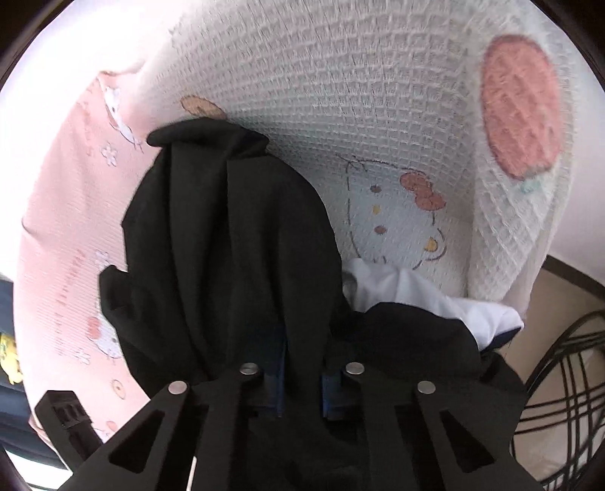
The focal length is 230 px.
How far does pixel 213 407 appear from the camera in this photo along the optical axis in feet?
0.19

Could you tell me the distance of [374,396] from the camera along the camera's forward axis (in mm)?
63

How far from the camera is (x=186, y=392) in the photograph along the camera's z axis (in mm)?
64

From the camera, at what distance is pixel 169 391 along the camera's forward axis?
6.3 cm

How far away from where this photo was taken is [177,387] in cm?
6.5

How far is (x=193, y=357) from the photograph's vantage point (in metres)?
0.15

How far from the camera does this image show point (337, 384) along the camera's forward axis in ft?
0.25

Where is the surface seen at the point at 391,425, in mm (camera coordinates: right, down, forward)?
(25, 46, 49)

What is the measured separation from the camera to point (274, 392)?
0.235ft

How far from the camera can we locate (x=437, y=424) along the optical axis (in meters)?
0.04

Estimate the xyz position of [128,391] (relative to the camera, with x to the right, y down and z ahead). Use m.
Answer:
(-0.380, 0.290, 0.343)

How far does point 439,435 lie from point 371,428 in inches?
0.79

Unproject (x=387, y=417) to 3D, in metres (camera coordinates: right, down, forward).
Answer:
(0.025, 0.046, 0.053)

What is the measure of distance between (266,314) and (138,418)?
0.08 metres
